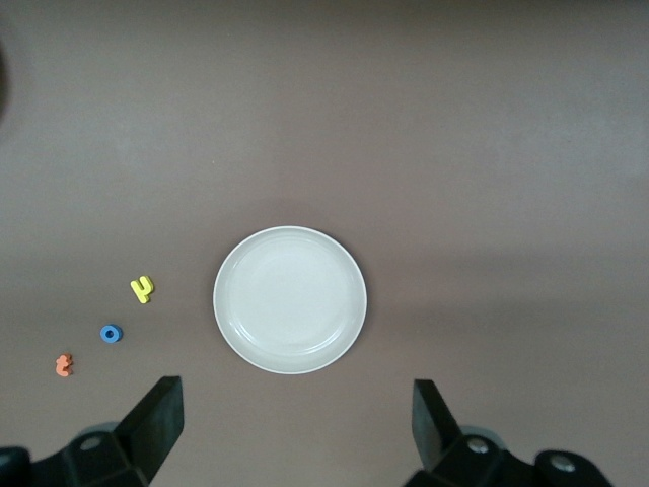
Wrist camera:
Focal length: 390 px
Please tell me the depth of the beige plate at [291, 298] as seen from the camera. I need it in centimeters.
Somewhere near 53.0 cm.
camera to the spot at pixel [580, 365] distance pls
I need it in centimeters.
The depth is 54.6 cm.
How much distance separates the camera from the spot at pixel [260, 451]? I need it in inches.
22.4 in from the camera.
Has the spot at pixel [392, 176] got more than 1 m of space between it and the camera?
no
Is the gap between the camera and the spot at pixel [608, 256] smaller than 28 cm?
no
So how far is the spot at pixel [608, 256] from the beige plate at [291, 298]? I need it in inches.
Looks like 17.0 in.
